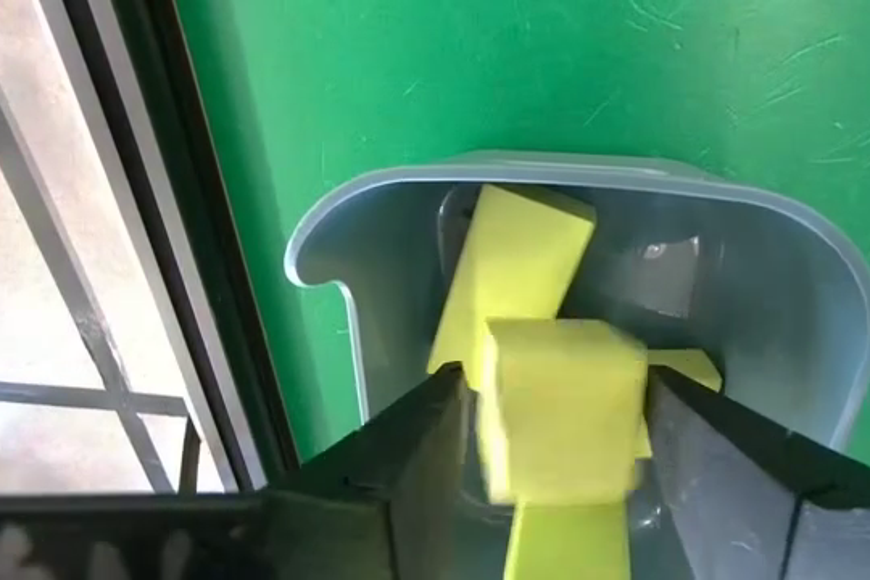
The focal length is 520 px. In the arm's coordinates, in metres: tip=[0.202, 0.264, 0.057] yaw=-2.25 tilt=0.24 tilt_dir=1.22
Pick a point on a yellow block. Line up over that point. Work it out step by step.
Yellow block: pixel (563, 405)
Spot straight below the gripper: (558, 385)
Error right in the picture ≈ 0.002 m
Error up in the picture ≈ 0.003 m
Picture right, in the arm's axes = (cos(yaw), sin(yaw)) = (cos(-2.25), sin(-2.25)) = (-0.628, -0.778)
Picture up, in the arm's axes = (-sin(yaw), cos(yaw)) = (0.778, -0.628)
Move = error right × picture right + error up × picture up = 0.002 × (-0.628, -0.778) + 0.003 × (0.778, -0.628) = (0.001, -0.003) m
New position = tip + move = (0.202, 0.264) + (0.001, -0.003) = (0.203, 0.261) m
Distance to move = √(0.001² + (-0.003)²) = 0.003 m
Lined up before the move (within 0.02 m)? 0.003 < 0.02, so yes
